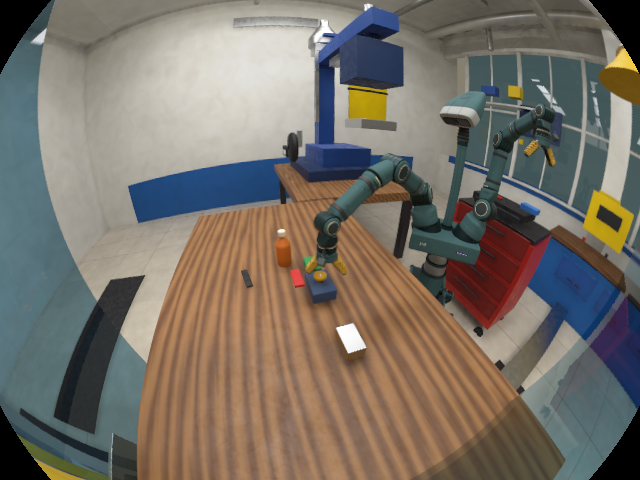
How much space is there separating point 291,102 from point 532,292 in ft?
15.943

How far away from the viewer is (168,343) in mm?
562

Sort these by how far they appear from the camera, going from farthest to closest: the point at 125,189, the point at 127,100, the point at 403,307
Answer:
the point at 125,189, the point at 127,100, the point at 403,307

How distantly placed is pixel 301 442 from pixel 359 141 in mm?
4737

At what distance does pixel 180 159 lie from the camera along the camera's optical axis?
3329 mm

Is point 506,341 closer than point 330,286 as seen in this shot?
No

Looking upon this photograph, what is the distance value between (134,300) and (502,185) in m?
6.344

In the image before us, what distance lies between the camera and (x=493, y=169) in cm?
77.3

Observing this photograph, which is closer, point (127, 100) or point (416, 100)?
point (127, 100)

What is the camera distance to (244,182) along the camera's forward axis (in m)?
3.949

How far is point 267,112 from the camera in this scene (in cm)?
345.0

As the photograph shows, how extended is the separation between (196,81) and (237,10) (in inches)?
65.16

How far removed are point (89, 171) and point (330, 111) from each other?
4.944 metres

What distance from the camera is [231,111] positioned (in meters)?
3.236

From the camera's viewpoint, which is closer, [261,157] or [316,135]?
[316,135]

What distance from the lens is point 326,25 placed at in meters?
1.893

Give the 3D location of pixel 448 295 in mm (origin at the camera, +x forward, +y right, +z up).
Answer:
(1330, 917, -396)

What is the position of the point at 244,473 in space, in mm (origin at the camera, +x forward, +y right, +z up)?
(262, -171, -528)

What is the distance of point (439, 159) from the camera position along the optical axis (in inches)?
195.68

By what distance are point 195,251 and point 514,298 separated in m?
2.362

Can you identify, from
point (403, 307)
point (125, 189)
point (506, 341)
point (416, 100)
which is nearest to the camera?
point (403, 307)

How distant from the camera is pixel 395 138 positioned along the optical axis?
14.483 ft

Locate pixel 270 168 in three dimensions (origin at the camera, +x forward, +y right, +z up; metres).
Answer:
(3.977, -0.958, 1.384)
